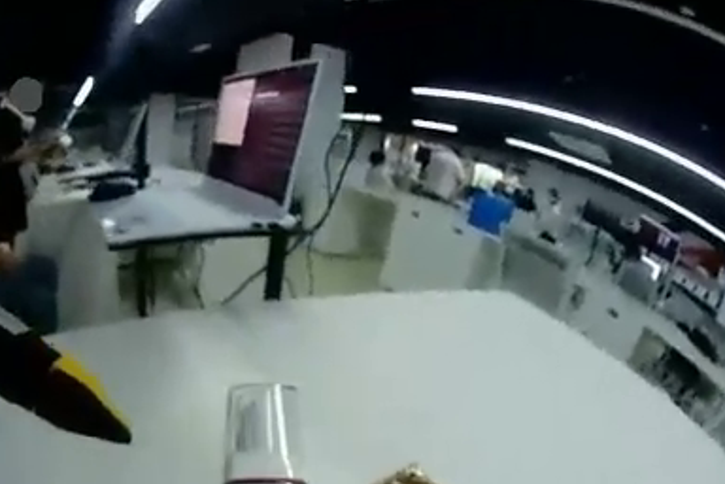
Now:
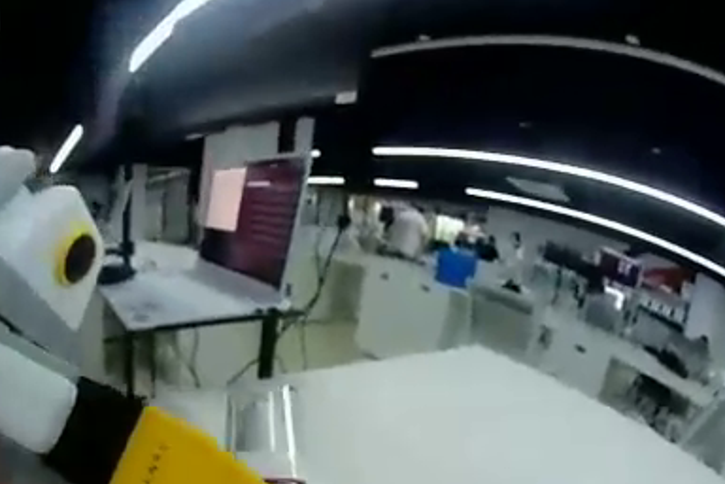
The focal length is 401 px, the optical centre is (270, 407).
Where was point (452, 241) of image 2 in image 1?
[489, 188]
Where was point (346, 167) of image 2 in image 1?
[383, 104]
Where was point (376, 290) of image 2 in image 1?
[406, 227]
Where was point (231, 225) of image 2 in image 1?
[237, 139]
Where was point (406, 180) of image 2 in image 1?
[446, 124]
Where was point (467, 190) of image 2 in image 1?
[507, 139]
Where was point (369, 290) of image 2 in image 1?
[398, 226]
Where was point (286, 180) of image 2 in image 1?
[294, 89]
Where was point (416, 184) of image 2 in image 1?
[455, 128]
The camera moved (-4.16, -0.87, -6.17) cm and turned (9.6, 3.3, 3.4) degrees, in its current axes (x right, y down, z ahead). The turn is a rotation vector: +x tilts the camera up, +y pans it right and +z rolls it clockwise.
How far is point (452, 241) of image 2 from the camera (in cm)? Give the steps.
Same point in image 1: (489, 188)
Lens distortion: too large to triangulate
Estimated depth ≈ 459.5 cm
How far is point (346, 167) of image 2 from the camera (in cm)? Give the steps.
Same point in image 1: (383, 104)
Lens distortion: too large to triangulate
Estimated depth ≈ 492.6 cm
